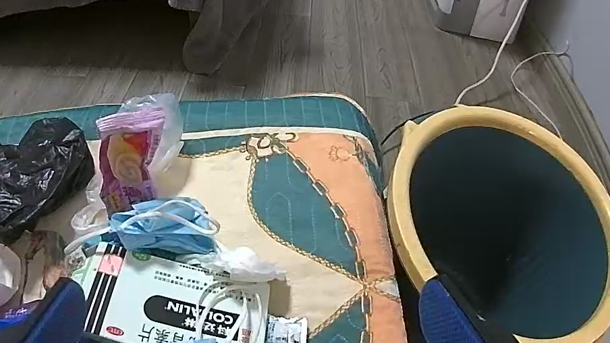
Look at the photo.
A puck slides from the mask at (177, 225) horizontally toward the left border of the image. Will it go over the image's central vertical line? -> no
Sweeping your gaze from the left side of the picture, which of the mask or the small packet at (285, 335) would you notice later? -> the small packet
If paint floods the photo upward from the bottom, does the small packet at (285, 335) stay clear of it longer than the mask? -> no
